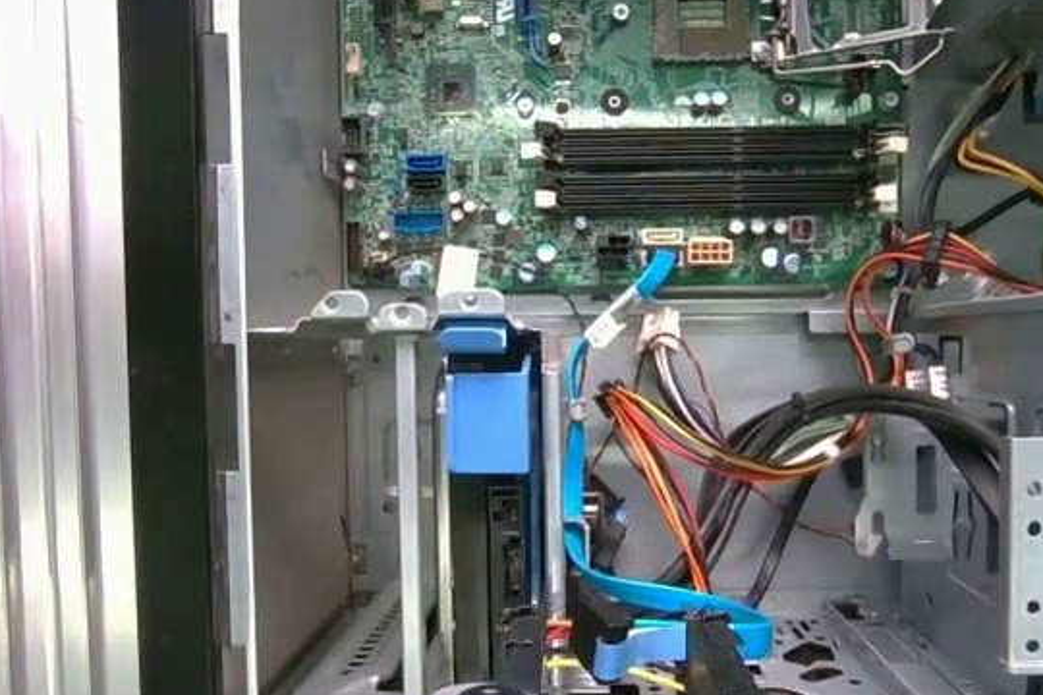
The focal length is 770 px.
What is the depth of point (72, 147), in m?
0.362
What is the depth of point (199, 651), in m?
0.187
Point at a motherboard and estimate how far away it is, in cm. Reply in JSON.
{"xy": [566, 109], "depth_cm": 33.7}
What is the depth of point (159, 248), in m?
0.184
